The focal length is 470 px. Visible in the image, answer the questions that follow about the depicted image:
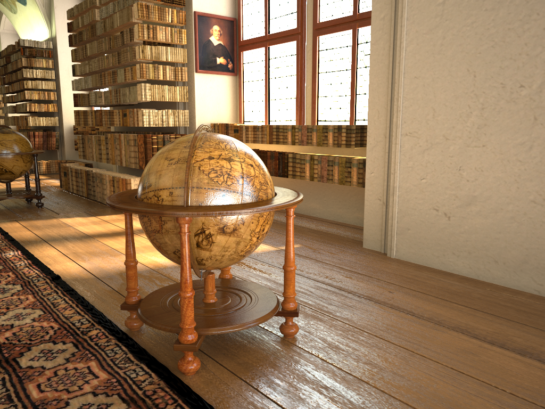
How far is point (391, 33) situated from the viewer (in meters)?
4.98

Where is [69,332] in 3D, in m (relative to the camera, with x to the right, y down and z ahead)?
(-1.40, 0.82, 3.27)

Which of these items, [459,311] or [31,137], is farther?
[31,137]

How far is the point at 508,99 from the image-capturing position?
4063mm

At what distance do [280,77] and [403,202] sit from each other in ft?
12.2

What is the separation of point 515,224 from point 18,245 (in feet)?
17.6

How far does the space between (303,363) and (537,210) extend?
2.51 m

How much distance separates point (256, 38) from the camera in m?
8.04

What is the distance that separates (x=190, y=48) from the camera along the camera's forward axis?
8.15 meters

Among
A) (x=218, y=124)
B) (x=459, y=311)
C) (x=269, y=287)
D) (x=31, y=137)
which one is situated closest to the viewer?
(x=459, y=311)

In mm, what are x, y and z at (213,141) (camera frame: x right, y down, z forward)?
(-359, -440, 2883)

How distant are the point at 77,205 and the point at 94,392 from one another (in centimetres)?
670

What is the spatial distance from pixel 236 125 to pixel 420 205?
3.88m

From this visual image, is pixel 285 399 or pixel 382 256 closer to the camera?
pixel 285 399

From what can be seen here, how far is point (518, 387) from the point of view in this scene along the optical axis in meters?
2.62

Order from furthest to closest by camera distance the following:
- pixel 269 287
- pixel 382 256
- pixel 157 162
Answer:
pixel 382 256, pixel 269 287, pixel 157 162

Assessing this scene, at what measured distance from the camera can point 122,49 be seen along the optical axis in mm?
8020

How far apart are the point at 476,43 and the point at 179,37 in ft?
16.9

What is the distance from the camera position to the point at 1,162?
7.87m

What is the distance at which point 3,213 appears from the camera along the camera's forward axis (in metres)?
7.82

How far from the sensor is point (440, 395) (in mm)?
2554

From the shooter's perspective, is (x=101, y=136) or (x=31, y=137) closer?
(x=101, y=136)

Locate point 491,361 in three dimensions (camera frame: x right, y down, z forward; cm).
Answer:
(135, 91, 292)
